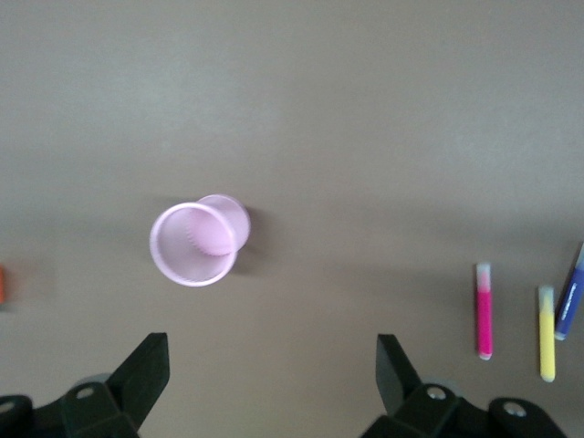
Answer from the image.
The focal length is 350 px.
If a hook dragged the pink cup horizontally until it reached the nearer side edge of the picture, would it move left or right? Answer: left
If you covered the half of the photo that doesn't show the pink cup, which half would stay visible, left or right? Answer: left
